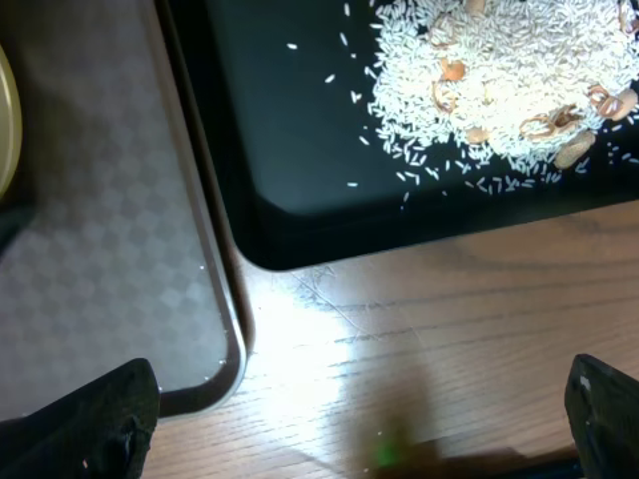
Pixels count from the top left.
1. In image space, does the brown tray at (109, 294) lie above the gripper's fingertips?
Yes.
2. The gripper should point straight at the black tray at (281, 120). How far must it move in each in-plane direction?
In the wrist camera view, aligning the jaws with the black tray at (281, 120) takes a move of 4.4 cm to the left and 2.8 cm up.
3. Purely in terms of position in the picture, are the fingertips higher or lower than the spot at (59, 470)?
The fingertips are higher in the picture.
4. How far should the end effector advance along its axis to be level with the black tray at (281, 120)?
In the pointing direction, the distance still to close between the jaws and the black tray at (281, 120) is 19.0 cm.
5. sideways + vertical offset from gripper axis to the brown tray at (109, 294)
To center the brown tray at (109, 294) on the tool axis, the gripper moves 15.9 cm to the left and 7.9 cm down.
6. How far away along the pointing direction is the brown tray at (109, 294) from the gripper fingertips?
Along where the gripper points, the separation between its tips and the brown tray at (109, 294) is 16.6 cm.
